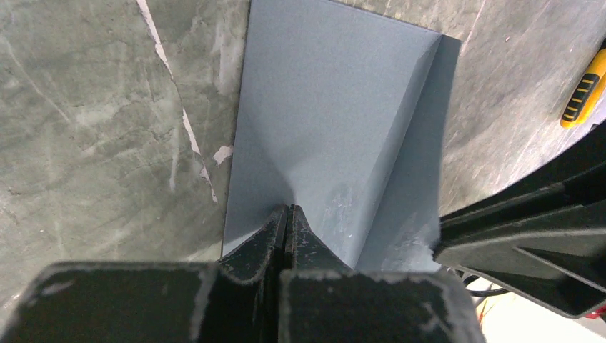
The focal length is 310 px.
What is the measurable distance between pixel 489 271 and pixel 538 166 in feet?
1.138

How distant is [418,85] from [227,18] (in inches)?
4.43

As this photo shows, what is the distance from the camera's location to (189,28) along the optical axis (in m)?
0.091

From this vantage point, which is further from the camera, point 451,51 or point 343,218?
point 343,218

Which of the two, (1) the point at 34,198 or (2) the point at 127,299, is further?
(1) the point at 34,198

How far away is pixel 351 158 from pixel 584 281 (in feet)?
0.410

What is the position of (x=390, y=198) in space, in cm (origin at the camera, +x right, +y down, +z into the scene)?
(5.7, 1.6, 19.8)

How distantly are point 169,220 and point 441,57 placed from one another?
0.155 m

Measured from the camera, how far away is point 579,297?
155mm

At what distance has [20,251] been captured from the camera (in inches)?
3.67

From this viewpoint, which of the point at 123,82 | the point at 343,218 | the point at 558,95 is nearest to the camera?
the point at 123,82

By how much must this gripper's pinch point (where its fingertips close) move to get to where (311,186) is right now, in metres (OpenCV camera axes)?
(0.011, -0.011, 0.007)

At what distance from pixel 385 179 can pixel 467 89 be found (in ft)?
0.272

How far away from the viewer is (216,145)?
11.5 cm

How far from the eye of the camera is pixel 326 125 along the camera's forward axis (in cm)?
14.2

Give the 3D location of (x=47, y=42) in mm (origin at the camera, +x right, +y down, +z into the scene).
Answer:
(-62, -32, 74)

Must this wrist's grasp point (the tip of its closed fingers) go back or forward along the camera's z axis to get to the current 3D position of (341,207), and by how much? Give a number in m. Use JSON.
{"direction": "forward", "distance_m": 0.033}

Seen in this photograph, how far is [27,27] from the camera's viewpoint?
0.071 meters

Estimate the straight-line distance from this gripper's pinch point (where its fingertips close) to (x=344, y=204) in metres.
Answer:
0.045

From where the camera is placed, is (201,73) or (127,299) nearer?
(127,299)

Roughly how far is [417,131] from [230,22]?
12.5 centimetres

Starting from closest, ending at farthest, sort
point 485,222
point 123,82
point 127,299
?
point 127,299
point 123,82
point 485,222

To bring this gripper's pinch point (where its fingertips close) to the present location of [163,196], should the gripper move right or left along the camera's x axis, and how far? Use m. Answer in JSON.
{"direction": "left", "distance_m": 0.045}

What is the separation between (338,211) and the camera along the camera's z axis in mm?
181

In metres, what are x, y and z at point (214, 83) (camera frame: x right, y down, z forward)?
(-0.030, -0.030, 0.103)

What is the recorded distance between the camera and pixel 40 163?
0.085 meters

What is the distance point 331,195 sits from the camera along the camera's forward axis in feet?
0.558
